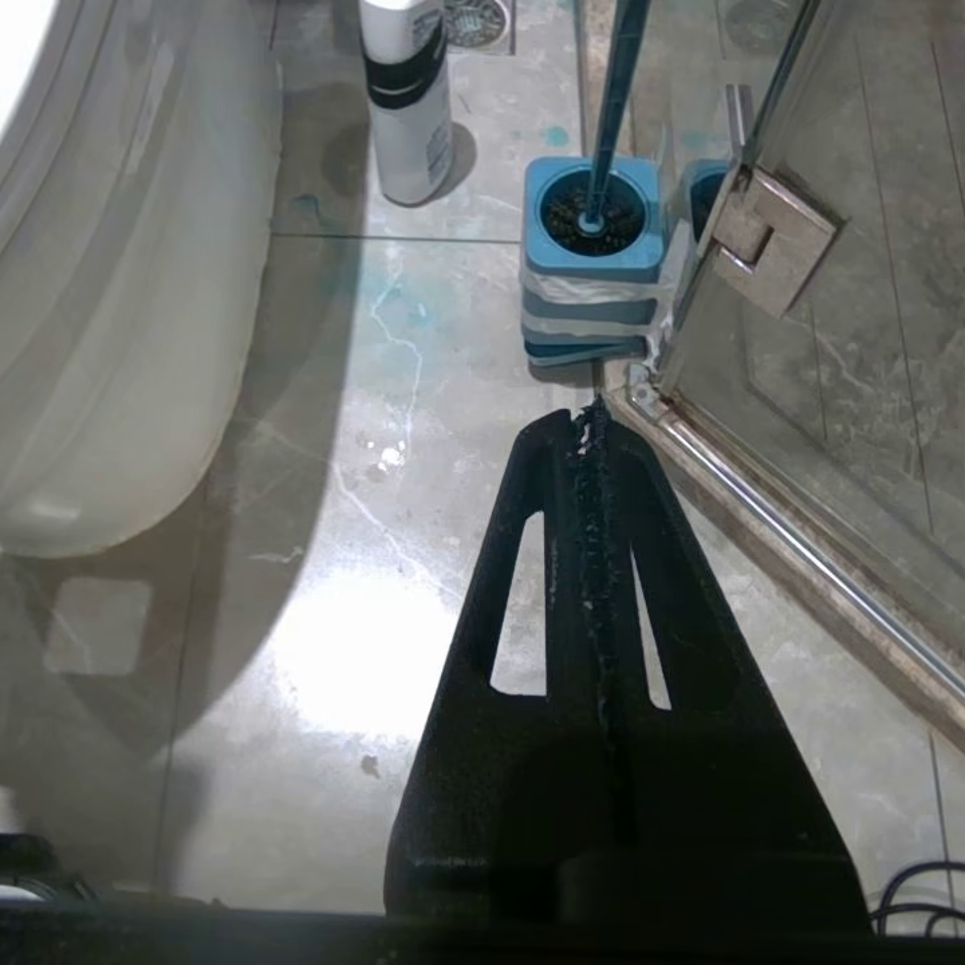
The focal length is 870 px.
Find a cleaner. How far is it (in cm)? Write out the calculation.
Pixel: (406, 109)
Edges: (370, 104), (449, 101)
Size in pixels = √((449 − 370)² + (104 − 101)²) = 79 px
Physical size ≈ 6.7 cm
Distance = focal length × physical size ÷ size in pixels = 870 × 6.7 ÷ 79 = 73.8 cm
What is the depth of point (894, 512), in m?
0.59
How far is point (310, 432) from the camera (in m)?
0.75
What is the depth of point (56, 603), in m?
0.70
